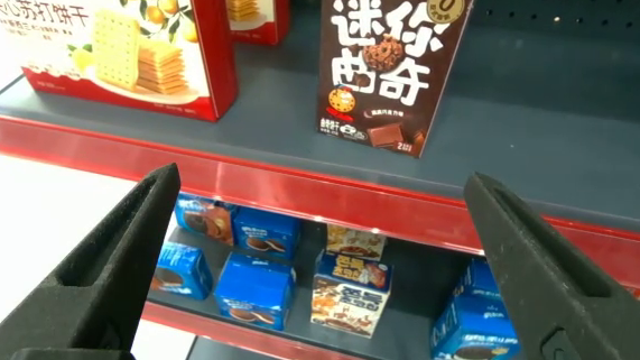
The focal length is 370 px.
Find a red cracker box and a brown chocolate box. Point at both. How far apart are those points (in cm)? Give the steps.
Red cracker box: at (121, 49), depth ≈ 28.1 cm
Brown chocolate box: at (390, 34), depth ≈ 22.5 cm
Offset in the image plane ≈ 19.3 cm
Depth offset = 28.1 - 22.5 = 5.6 cm
Straight-line distance = sqrt(offset in the image plane^2 + depth offset^2) = sqrt(19.3^2 + 5.6^2) = 20.1 cm
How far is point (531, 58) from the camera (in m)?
0.385
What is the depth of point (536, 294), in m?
0.092
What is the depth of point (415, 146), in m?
0.278
